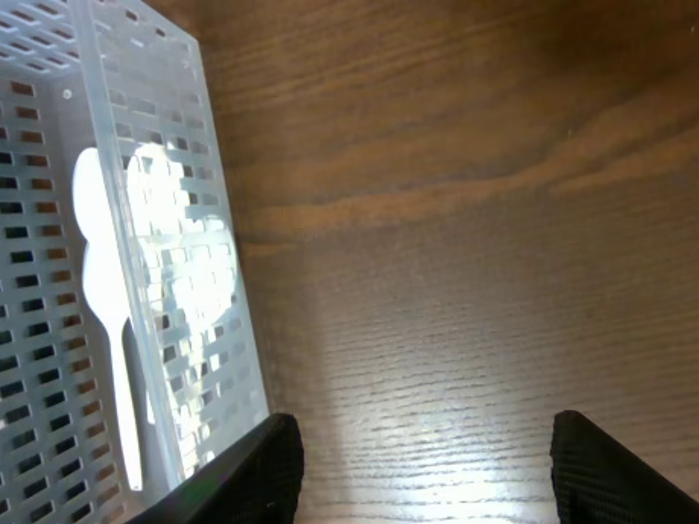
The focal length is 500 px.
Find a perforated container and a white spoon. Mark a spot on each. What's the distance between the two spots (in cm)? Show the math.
Perforated container: pixel (69, 75), depth ≈ 28.5 cm
White spoon: pixel (104, 280), depth ≈ 29.1 cm
Difference in the image plane ≈ 12.1 cm
Depth difference = 29.1 − 28.5 = 0.6 cm
Total distance = √(difference in the image plane² + depth difference²) = √(12.1² + 0.6²) = 12.1 cm
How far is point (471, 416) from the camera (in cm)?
26.8
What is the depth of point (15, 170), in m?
0.270
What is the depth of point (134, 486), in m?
0.310
